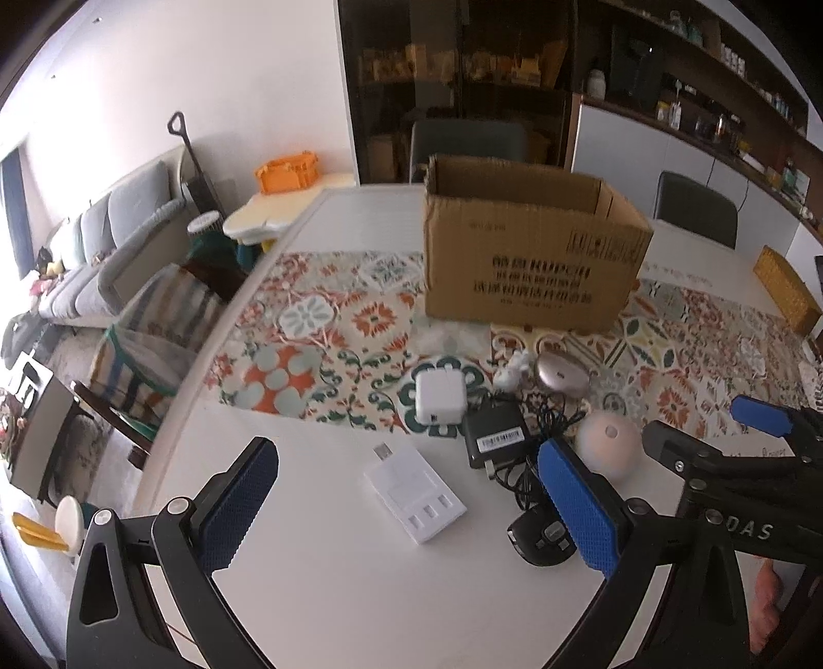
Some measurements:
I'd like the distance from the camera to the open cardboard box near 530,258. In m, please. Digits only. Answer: 0.279
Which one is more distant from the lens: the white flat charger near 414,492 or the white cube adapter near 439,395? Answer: white cube adapter
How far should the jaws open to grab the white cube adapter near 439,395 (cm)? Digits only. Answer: 4.4
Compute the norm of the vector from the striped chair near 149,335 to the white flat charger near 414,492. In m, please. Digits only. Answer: 0.437
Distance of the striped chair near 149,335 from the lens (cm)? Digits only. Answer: 36.0
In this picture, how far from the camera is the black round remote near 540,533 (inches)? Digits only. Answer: 7.5
